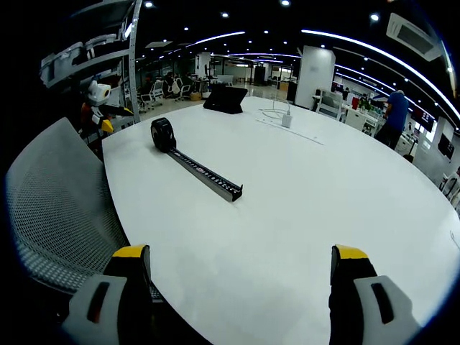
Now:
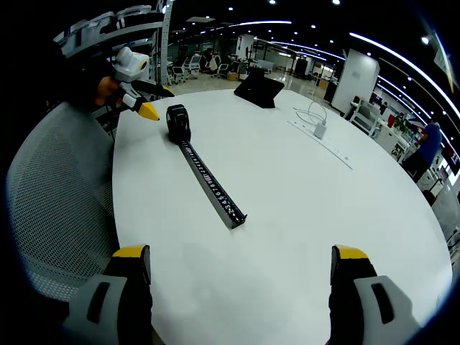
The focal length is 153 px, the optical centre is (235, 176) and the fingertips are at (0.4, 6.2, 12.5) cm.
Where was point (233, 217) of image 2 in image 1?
[231, 191]
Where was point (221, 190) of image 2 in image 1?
[214, 175]
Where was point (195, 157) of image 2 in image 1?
[185, 157]
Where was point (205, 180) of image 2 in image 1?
[198, 172]
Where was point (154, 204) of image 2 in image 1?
[157, 200]
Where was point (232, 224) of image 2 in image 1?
[232, 197]
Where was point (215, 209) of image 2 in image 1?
[213, 190]
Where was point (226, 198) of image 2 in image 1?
[220, 180]
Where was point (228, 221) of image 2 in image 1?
[227, 196]
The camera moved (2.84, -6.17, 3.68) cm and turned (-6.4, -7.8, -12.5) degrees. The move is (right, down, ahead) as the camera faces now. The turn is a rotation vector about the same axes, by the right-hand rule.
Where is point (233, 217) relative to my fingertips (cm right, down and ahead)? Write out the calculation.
Match in image 1: (231, 191)
Lens distortion: small
Without the rotation = (231, 191) rotated by (6.4, 7.8, 12.5) degrees = (250, 175)
Shift in y = 175 - 217 = -42 px
Pixels from centre = 175 - 176 = -1 px
Depth = (focal length · move down - pixels from centre · move ahead) / shift = (153 · (-6.17) - (-1) · 3.68) / (-42) = (-944.01 - (-3.68)) / (-42) = -940.33 / (-42) = 22.4 cm
Right of the camera ≈ -0.3 cm
Down from the camera ≈ 6.2 cm
Offset = (right, down, depth) - fingertips = (-0.3, 6.2, 22.4) - (0.4, 6.2, 12.5) = (-0.7, 0.0, 9.9) cm
Between the fingers? no
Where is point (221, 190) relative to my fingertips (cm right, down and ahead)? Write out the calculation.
Match in image 1: (214, 175)
Lens distortion: small
Without the rotation = (214, 175) rotated by (6.4, 7.8, 12.5) degrees = (237, 156)
Shift in y = 156 - 190 = -34 px
Pixels from centre = 156 - 176 = -20 px
Depth = (focal length · move down - pixels from centre · move ahead) / shift = (153 · (-6.17) - (-20) · 3.68) / (-34) = (-944.01 - (-73.6)) / (-34) = -870.41 / (-34) = 25.6 cm
Right of the camera ≈ -2.5 cm
Down from the camera ≈ 2.4 cm
Offset = (right, down, depth) - fingertips = (-2.5, 2.4, 25.6) - (0.4, 6.2, 12.5) = (-2.9, -3.8, 13.1) cm
Between the fingers? no
